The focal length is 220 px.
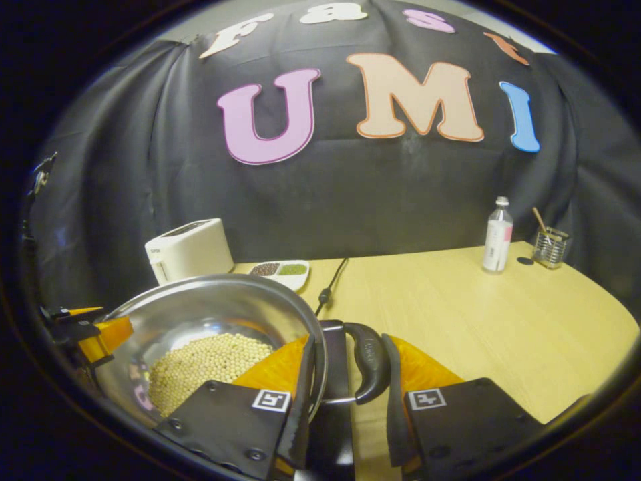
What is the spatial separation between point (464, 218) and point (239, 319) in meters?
0.608

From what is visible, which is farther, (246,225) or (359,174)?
(246,225)

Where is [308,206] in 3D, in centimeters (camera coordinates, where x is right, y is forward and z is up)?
(-3.2, 55.4, 10.0)

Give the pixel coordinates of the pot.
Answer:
[210, 310]

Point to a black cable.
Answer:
(326, 291)

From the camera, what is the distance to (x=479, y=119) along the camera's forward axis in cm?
37.6

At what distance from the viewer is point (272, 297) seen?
204 millimetres

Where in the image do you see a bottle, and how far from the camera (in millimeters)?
(497, 233), 354 millimeters

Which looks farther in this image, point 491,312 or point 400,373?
point 491,312

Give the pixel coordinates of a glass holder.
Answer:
(550, 246)

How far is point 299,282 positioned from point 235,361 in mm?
267

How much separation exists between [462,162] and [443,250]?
299 mm

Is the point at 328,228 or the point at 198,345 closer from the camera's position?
the point at 198,345

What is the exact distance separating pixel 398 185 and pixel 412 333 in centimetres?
39.6

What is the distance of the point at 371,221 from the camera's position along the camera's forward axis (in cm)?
54.9

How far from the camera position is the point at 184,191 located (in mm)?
549

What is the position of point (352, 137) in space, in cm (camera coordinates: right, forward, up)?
(7.2, 46.5, 28.8)

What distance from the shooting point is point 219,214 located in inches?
22.85

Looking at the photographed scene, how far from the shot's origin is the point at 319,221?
1.859ft

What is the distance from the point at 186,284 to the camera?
0.239 m

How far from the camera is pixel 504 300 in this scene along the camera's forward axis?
28.6 cm

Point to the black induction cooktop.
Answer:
[333, 415]
